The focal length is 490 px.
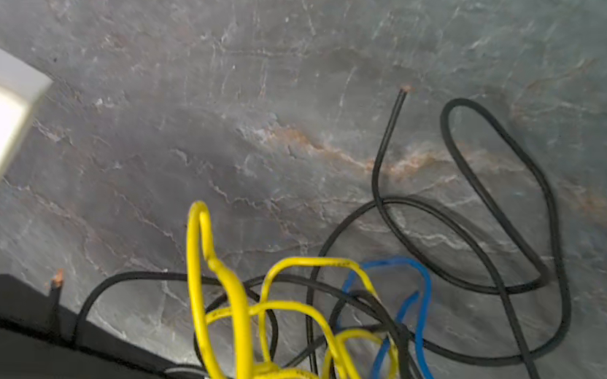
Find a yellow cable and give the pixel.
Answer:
[239,339]

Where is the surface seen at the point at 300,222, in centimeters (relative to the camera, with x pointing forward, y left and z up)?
(25.8, 0.3, -1.5)

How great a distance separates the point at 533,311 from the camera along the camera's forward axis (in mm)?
232

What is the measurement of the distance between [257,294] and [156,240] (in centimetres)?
6.6

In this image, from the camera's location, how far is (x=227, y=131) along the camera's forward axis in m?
0.275

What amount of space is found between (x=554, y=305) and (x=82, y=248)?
246mm

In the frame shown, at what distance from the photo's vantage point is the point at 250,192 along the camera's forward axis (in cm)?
26.7

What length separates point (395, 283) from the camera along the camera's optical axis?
245 millimetres

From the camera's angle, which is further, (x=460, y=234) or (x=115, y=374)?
(x=460, y=234)

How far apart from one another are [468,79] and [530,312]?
10.3cm

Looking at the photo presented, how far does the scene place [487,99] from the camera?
0.248 meters

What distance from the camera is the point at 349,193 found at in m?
0.255

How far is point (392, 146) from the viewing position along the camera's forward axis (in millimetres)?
254

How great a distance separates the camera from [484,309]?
23.6cm

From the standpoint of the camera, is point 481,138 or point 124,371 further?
point 481,138

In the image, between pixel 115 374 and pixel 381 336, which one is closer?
pixel 115 374

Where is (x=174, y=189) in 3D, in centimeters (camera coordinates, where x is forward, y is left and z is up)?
(27.7, 7.5, 0.0)

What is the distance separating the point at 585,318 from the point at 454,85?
0.110 metres
